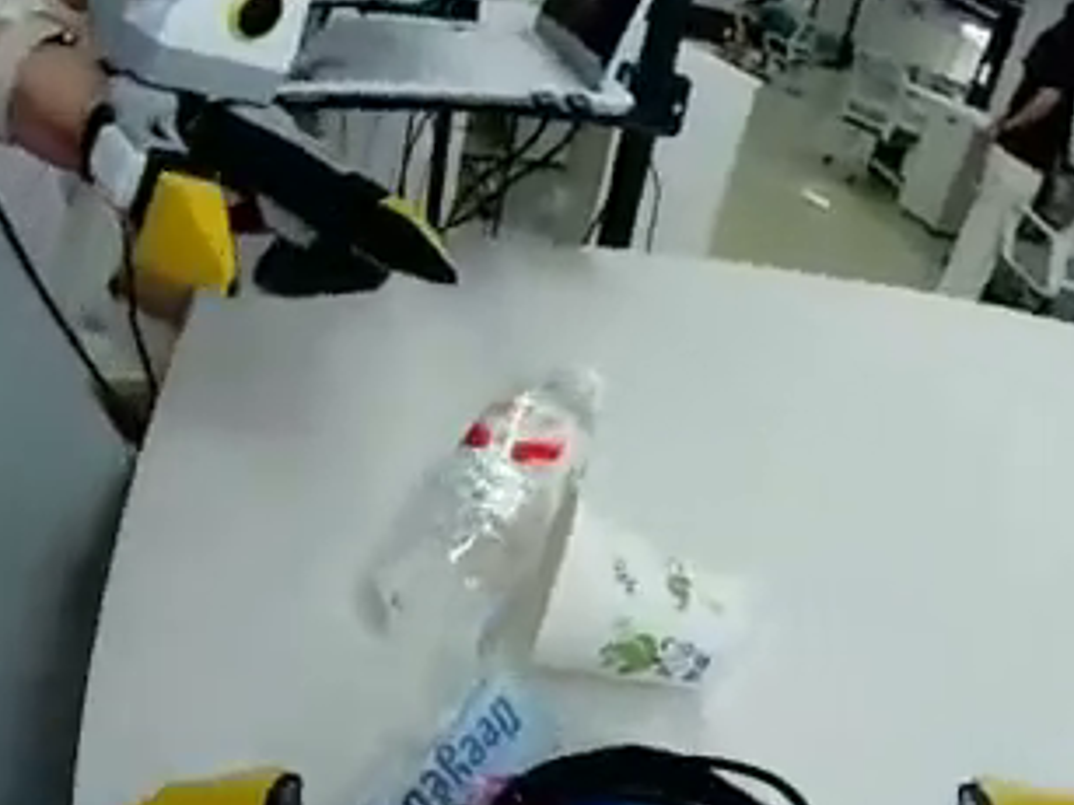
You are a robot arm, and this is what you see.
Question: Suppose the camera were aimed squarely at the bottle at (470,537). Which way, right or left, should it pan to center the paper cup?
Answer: right

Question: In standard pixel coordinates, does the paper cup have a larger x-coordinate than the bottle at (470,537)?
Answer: yes

